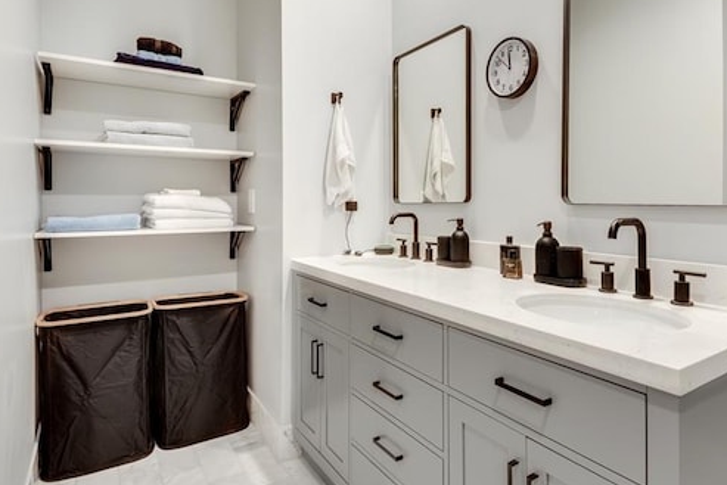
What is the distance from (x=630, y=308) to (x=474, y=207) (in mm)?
848

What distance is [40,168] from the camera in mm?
2193

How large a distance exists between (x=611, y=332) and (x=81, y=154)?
8.16ft

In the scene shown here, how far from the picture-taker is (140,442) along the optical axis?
223 centimetres

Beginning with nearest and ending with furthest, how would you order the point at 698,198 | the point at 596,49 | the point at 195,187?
the point at 698,198 → the point at 596,49 → the point at 195,187

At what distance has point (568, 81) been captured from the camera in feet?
4.91

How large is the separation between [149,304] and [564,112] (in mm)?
2116

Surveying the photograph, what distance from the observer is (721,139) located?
1.14m

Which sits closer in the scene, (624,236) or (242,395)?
(624,236)

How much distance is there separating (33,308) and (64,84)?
1.12 m

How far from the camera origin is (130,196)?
2.47m

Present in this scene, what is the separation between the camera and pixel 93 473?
2.13 meters

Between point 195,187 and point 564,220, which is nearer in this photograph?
point 564,220

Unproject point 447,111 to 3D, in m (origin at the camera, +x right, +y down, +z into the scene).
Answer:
(0.40, -0.62, 2.06)

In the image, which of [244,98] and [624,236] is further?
[244,98]

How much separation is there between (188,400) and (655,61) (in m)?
2.43

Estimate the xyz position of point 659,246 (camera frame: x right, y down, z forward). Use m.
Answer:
(0.88, 0.01, 1.29)

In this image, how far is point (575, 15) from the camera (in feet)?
4.80

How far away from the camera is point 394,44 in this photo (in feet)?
7.85

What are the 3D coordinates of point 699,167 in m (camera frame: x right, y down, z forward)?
(0.93, -0.21, 1.19)

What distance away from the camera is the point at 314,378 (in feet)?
6.53

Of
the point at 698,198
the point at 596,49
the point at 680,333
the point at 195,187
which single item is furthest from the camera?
the point at 195,187

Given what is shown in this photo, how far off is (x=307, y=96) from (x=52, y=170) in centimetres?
132
